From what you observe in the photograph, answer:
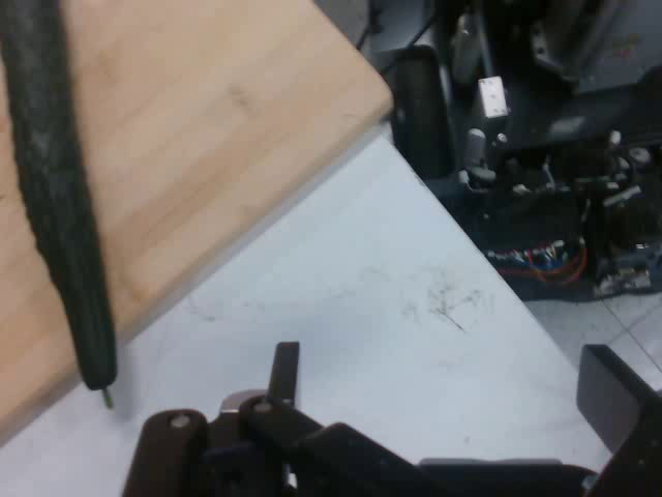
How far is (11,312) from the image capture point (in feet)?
1.125

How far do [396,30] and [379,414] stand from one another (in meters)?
0.722

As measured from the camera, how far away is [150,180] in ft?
1.153

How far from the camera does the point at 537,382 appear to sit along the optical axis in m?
0.352

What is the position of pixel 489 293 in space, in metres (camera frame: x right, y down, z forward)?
(0.091, 0.027, 0.362)

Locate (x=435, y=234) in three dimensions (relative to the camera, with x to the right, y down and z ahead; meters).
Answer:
(0.062, -0.008, 0.371)

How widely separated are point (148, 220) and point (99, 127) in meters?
0.062

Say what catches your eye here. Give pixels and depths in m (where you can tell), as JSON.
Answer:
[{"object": "cucumber", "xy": [56, 196]}, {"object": "board", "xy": [216, 136], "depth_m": 0.353}]

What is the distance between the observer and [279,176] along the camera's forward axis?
34.8cm

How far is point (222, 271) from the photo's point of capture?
14.62 inches

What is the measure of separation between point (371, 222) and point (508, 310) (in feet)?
0.307

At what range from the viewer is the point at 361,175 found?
1.232 ft

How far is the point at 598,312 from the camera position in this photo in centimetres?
107.0

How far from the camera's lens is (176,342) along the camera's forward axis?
36.7 centimetres
